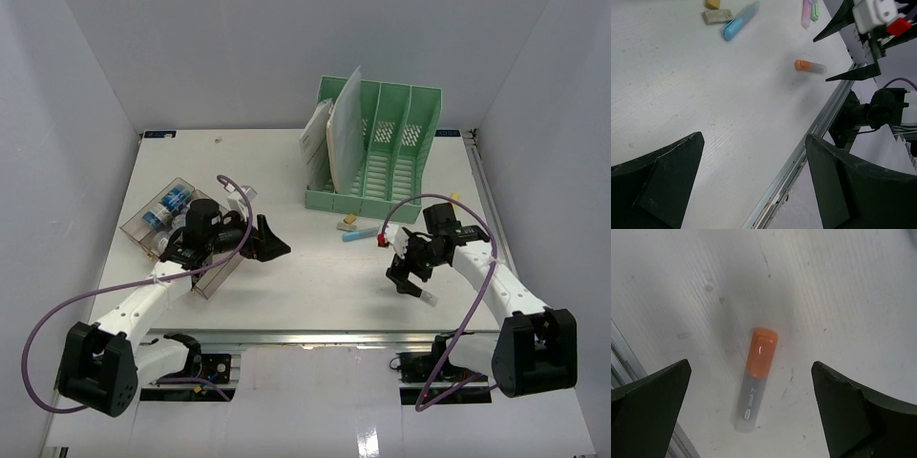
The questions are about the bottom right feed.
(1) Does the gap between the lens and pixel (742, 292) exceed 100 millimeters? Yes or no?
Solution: Yes.
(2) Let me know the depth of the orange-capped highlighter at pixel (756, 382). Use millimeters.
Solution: 205 millimeters.
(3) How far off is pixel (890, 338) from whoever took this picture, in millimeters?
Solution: 206 millimeters.
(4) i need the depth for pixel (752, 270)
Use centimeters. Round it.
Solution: 18 centimeters.
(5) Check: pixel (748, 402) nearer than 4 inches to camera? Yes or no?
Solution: No.
